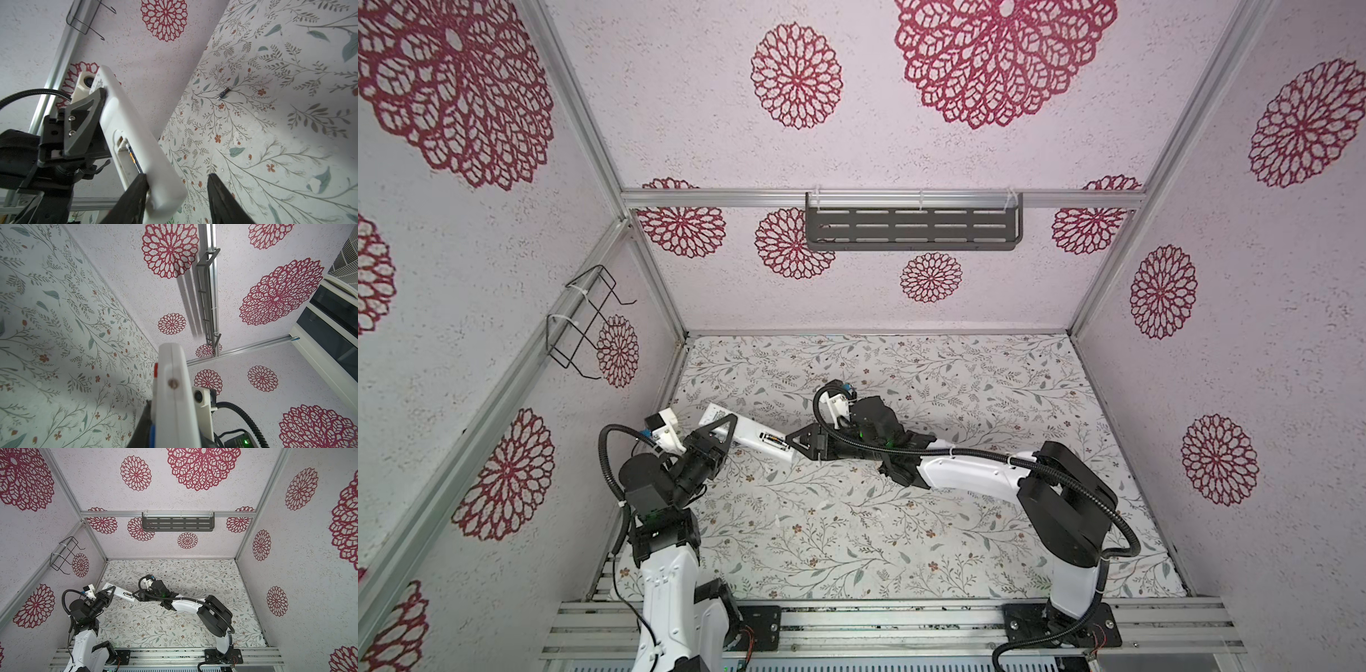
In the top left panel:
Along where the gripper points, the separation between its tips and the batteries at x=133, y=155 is 2.0 cm.
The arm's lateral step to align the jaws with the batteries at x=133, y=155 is 3.8 cm left.
